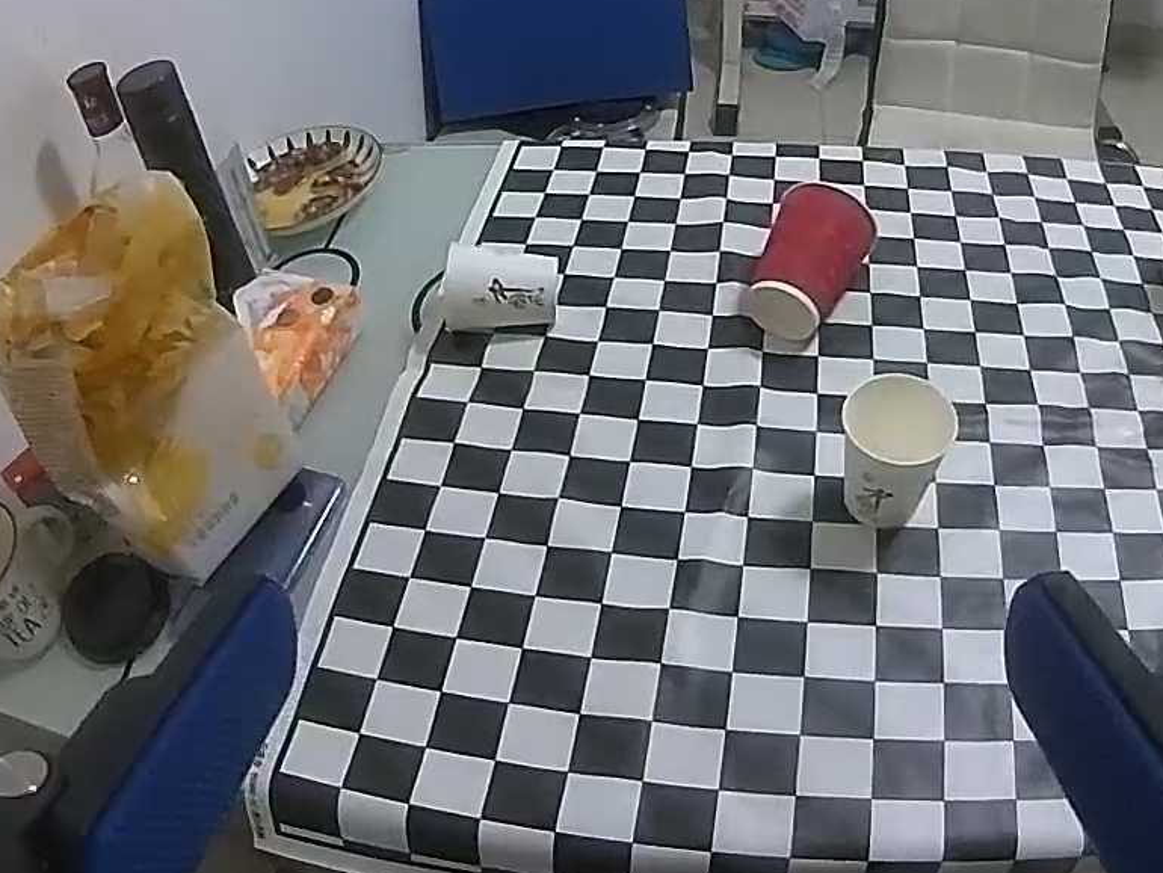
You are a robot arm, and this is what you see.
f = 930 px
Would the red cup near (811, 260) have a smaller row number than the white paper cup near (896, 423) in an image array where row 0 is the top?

yes

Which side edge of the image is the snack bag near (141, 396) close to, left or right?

left

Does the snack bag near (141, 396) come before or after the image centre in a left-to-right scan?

before

